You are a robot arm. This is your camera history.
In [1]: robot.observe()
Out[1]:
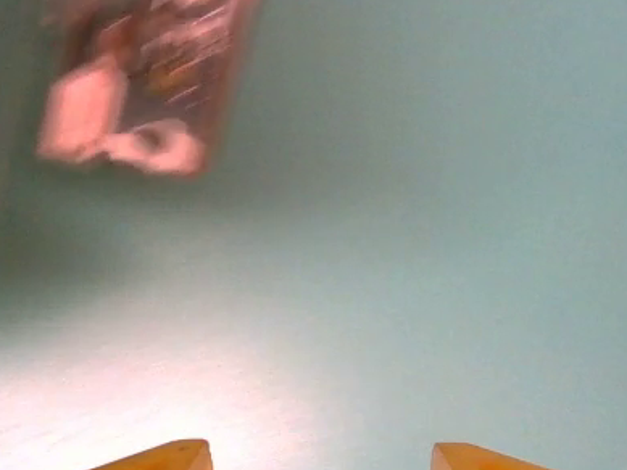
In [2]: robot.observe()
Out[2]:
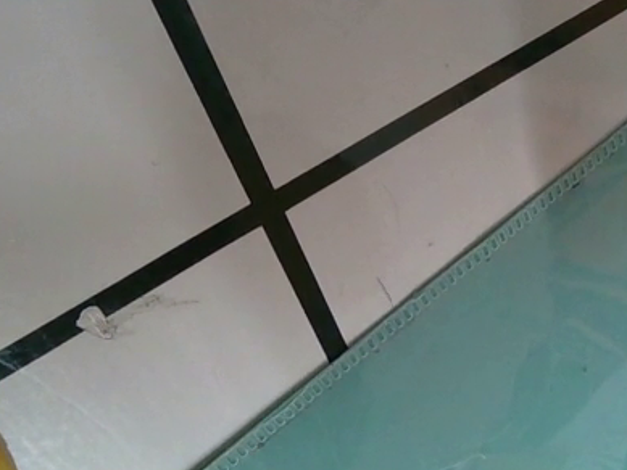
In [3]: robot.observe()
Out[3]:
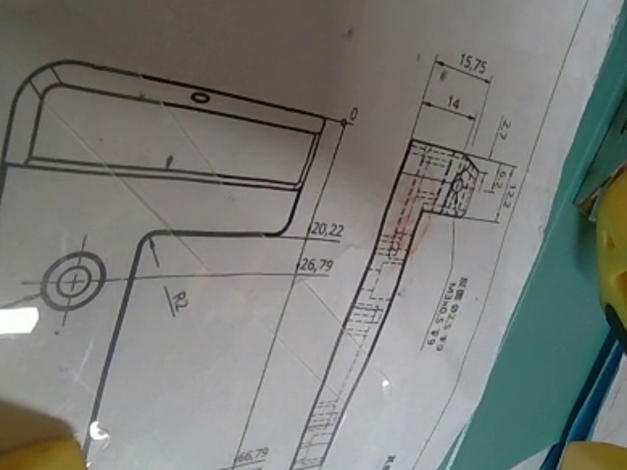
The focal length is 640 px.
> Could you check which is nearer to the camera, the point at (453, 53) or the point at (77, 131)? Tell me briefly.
I'd say the point at (77, 131).
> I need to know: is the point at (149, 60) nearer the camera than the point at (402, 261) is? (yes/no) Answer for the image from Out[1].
yes
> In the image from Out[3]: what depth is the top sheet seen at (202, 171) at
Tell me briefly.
It's roughly 3.4 in from the lens.
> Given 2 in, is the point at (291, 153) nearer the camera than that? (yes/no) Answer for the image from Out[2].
no
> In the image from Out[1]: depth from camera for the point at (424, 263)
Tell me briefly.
About 6.2 in from the camera.
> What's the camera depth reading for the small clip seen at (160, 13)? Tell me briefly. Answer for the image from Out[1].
That's 4.5 in.
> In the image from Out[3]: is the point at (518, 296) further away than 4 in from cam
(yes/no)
yes
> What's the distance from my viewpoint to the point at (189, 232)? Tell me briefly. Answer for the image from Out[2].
I'd estimate 3.4 in.
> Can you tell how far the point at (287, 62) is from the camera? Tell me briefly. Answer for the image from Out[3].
3.5 in or so.
